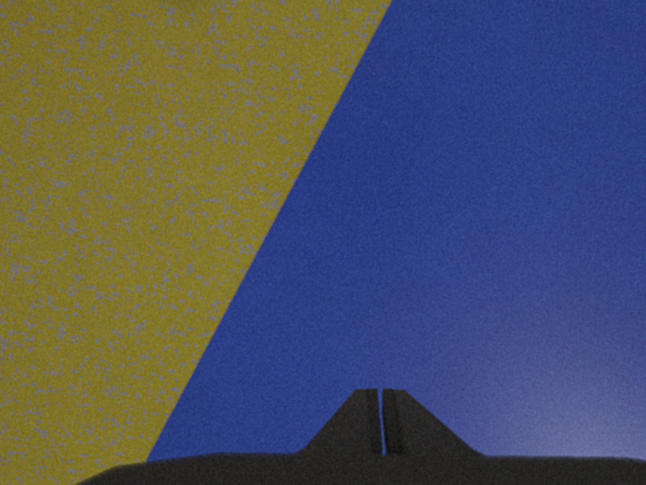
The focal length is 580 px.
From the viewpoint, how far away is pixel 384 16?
6.92 inches

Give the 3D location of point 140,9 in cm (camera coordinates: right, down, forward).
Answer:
(-5.6, -7.2, 18.1)

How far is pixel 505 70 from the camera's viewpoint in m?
0.177

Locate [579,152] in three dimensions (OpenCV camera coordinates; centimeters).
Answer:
(8.2, -2.9, 18.1)

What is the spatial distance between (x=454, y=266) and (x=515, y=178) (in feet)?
0.115

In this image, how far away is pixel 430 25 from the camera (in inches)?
6.91

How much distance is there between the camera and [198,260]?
0.654ft

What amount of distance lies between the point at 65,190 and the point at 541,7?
0.163 metres

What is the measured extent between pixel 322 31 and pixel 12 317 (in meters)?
0.146

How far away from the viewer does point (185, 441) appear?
0.217 m

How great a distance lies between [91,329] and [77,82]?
0.084 meters

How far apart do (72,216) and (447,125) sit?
0.128 meters

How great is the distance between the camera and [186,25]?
0.594 ft

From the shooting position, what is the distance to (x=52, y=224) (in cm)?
20.0

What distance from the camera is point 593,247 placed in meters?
0.188

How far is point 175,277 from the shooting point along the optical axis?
0.202 m

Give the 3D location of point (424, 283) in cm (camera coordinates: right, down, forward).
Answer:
(3.5, 1.4, 19.5)
